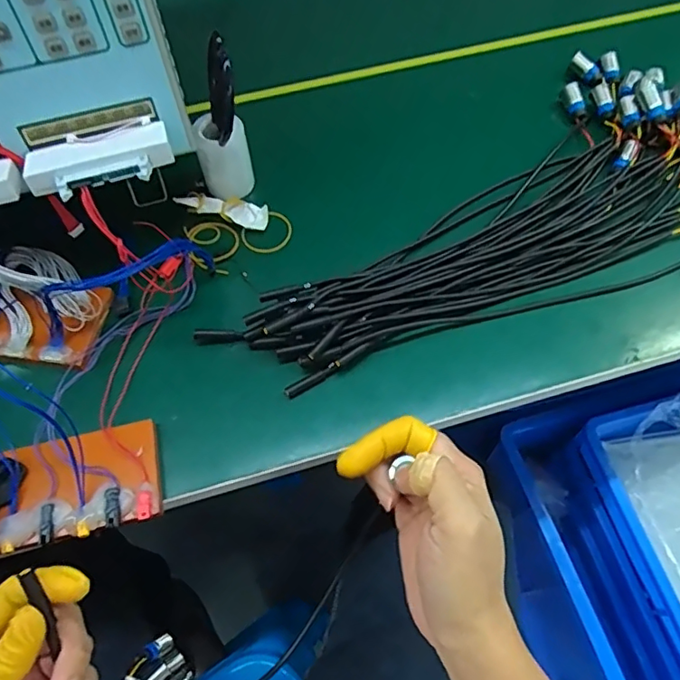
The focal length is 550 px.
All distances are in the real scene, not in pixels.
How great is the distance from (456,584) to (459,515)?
0.04 m

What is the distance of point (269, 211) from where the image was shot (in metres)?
0.50

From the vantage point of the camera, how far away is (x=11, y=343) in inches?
16.89

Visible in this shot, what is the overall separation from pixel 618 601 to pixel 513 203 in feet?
1.76

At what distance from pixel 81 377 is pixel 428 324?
276 mm

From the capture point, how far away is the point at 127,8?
1.154 ft

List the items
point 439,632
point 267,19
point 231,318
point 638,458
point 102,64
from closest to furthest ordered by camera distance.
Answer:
1. point 439,632
2. point 102,64
3. point 231,318
4. point 638,458
5. point 267,19

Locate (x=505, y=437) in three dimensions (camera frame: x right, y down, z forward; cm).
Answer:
(21.6, 12.7, 70.9)

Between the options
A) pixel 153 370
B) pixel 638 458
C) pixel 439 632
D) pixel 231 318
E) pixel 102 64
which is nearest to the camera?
pixel 439 632

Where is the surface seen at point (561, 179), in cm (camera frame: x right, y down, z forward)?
(20.7, -14.9, 51.1)

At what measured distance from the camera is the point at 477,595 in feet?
0.91

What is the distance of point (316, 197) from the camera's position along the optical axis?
0.53m

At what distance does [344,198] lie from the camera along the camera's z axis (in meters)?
0.55

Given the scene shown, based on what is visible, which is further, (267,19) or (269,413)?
(267,19)

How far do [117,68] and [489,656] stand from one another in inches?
16.97

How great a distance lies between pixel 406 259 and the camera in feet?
1.55

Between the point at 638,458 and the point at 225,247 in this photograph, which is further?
the point at 638,458

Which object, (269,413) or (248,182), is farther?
(248,182)

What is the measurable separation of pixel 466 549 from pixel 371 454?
0.07m

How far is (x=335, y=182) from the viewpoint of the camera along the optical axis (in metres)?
0.54

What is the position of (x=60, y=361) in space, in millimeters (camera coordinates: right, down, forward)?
(-218, 17, 428)

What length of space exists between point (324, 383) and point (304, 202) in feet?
0.62

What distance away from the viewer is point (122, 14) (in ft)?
1.16
